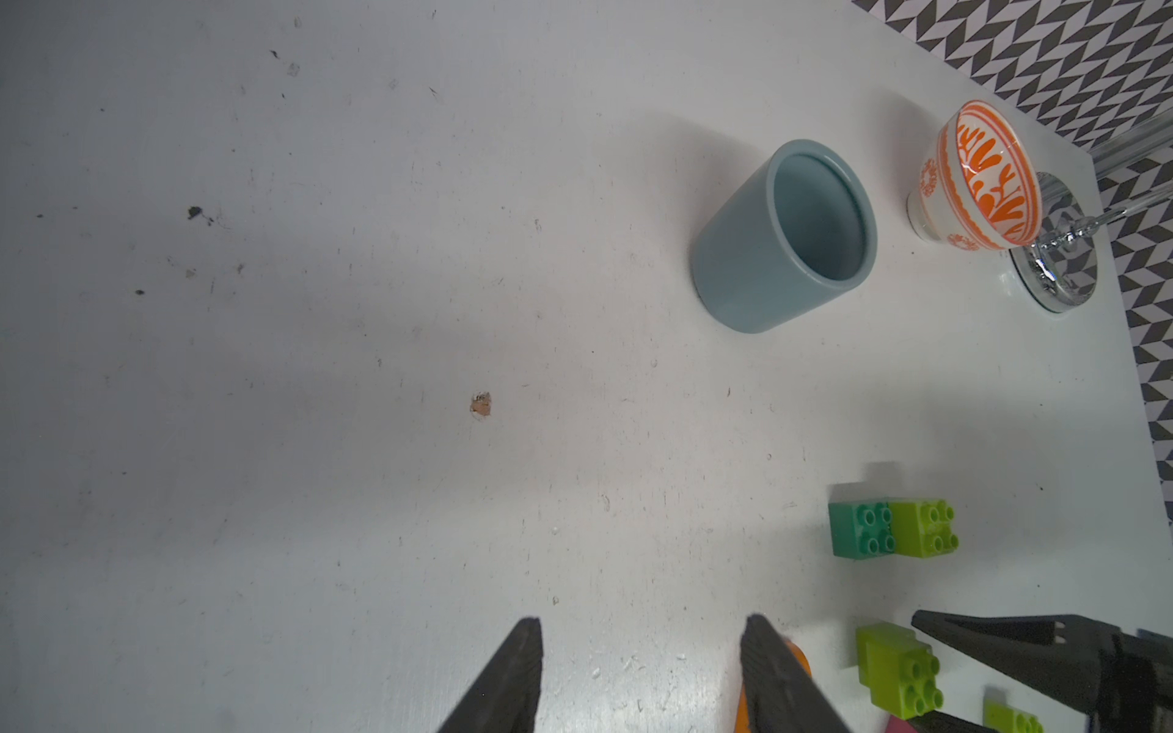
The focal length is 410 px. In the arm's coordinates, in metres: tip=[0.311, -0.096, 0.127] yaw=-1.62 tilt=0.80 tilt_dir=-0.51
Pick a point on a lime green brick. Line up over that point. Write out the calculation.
Lime green brick: pixel (898, 663)
Where the gripper would land: (525, 560)
Gap right in the picture ~ 0.207 m
Gap up in the picture ~ -0.059 m
Picture right, in the arm's axes = (cos(yaw), sin(yaw)) = (cos(-1.62), sin(-1.62)) = (-0.049, -0.999)
Picture up, in the arm's axes = (-sin(yaw), cos(yaw)) = (0.999, -0.049)
Move = gap right * picture right + gap up * picture up = 0.207 * (-0.049, -0.999) + (-0.059) * (0.999, -0.049) = (-0.069, -0.204) m
New position = tip + move = (0.311, -0.096) + (-0.069, -0.204) = (0.242, -0.300) m
Distance to move = sqrt((-0.069)**2 + (-0.204)**2) = 0.215 m
Already lined up (within 0.02 m)? 0.215 >= 0.02, so no
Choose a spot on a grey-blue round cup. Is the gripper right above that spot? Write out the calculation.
Grey-blue round cup: pixel (784, 250)
Where the gripper would land: (525, 560)
Gap right in the picture ~ 0.100 m
Gap up in the picture ~ 0.135 m
Picture right, in the arm's axes = (cos(yaw), sin(yaw)) = (cos(-1.62), sin(-1.62)) = (-0.049, -0.999)
Picture up, in the arm's axes = (-sin(yaw), cos(yaw)) = (0.999, -0.049)
Move = gap right * picture right + gap up * picture up = 0.100 * (-0.049, -0.999) + 0.135 * (0.999, -0.049) = (0.130, -0.107) m
New position = tip + move = (0.311, -0.096) + (0.130, -0.107) = (0.441, -0.203) m
Distance to move = sqrt(0.130**2 + (-0.107)**2) = 0.168 m
Lined up (within 0.02 m)? 0.168 >= 0.02, so no
